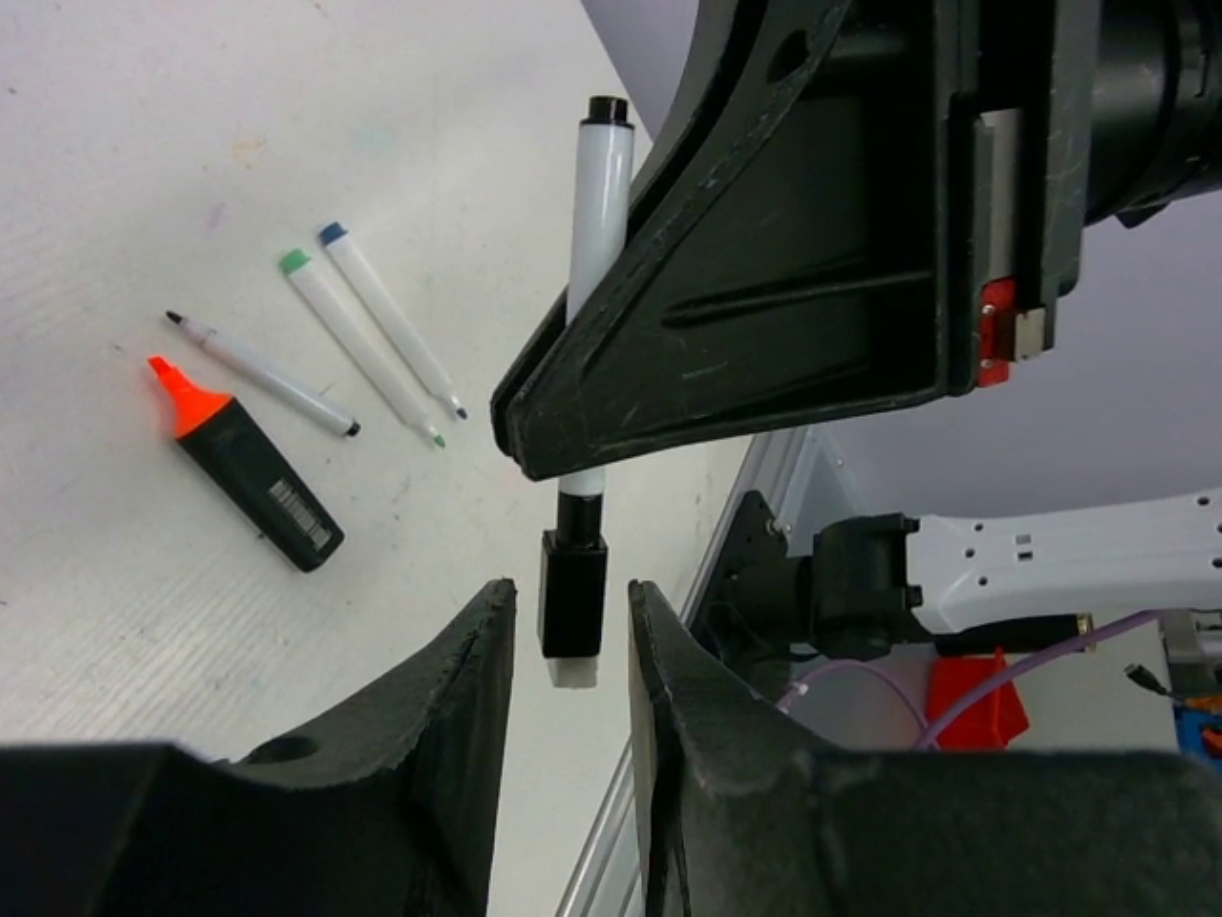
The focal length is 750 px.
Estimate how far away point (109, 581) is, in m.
0.253
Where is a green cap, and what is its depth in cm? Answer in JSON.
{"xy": [294, 258], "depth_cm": 32.7}
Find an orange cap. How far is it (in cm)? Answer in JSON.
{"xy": [197, 405], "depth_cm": 27.4}
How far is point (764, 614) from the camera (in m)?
0.530
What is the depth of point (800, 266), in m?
0.133
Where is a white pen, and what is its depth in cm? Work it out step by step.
Pixel: (231, 352)
Edge pixels: (167, 312), (357, 432)
Apparent span = √((357 − 167)² + (432 − 312)²) = 225 px
True span ≈ 8.8 cm
Depth = focal length × true span / apparent span = 750 × 8.8 / 225 = 29.3 cm
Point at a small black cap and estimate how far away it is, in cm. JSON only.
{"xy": [608, 109], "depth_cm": 11.9}
